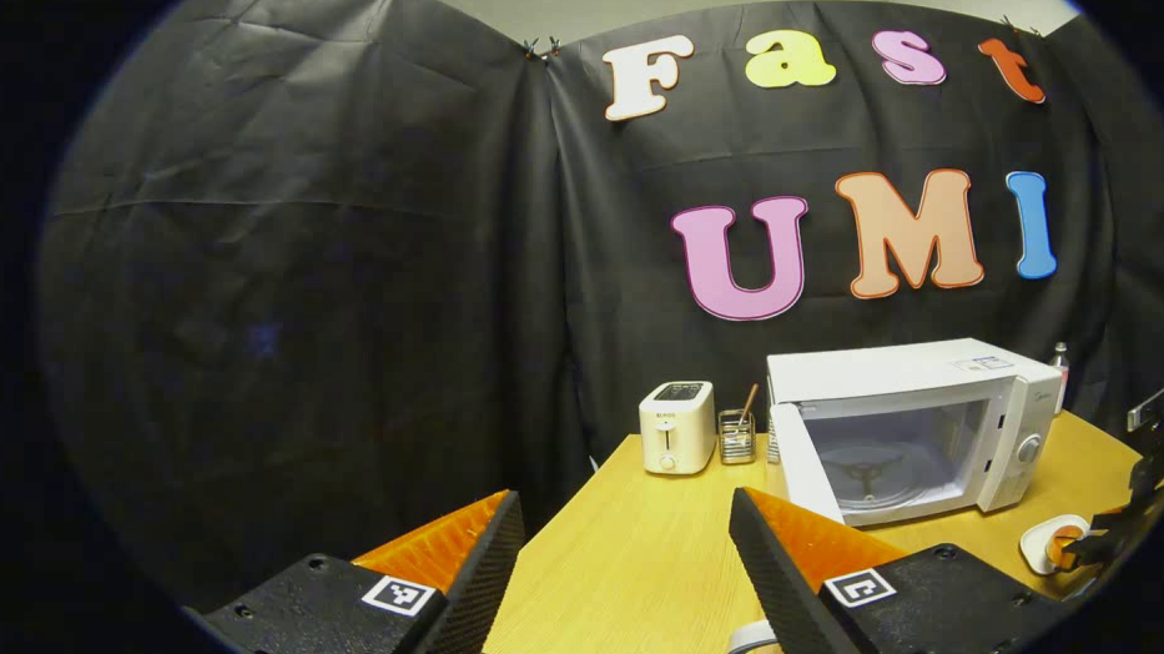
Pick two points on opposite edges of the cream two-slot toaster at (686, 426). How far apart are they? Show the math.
True size ≈ 13.3 cm
Opposite edges: (640, 430), (713, 425)
Apparent size = √((713 - 640)² + (430 - 425)²) = 73 px
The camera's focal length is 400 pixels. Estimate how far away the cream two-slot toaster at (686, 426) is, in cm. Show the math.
Depth = focal length · true size / apparent size = 400 · 13.3 / 73 = 72.9 cm
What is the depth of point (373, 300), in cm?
48.2
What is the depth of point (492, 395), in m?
0.689
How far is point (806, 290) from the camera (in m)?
0.804
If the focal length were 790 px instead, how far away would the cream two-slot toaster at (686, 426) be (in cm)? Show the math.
Depth = focal length · true size / apparent size = 790 · 13.3 / 73 = 143.9 cm
